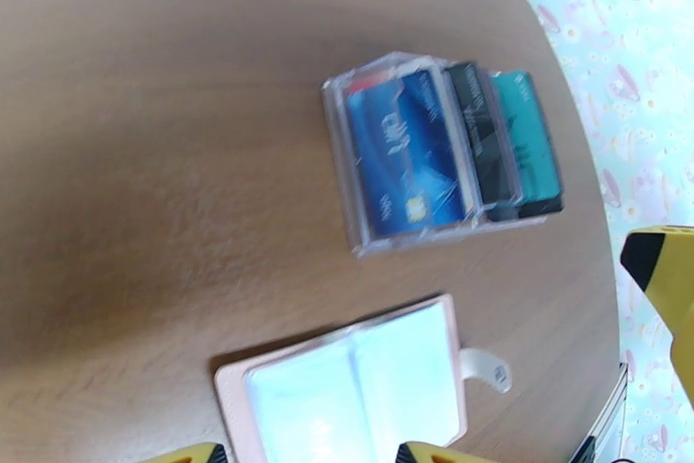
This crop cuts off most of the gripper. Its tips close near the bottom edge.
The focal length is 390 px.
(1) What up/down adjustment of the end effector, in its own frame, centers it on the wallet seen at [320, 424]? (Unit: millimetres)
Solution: The up/down move of the end effector in its own frame that lines it up with the wallet seen at [320, 424] is 74 millimetres down.
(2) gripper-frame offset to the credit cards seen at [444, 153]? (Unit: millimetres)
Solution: Move the gripper 63 millimetres right, 49 millimetres up and 130 millimetres forward.
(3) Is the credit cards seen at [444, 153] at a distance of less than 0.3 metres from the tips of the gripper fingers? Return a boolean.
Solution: true
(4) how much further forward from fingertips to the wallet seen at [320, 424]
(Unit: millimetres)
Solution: The wallet seen at [320, 424]: 69 millimetres.
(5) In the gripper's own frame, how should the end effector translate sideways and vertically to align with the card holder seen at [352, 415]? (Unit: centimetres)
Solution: The sideways and vertical offset from the gripper's axis to the card holder seen at [352, 415] is 1.7 centimetres right and 7.8 centimetres down.
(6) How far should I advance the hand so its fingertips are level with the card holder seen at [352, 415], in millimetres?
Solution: Looks like 78 millimetres.
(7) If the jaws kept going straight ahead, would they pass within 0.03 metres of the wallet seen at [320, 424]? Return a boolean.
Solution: false
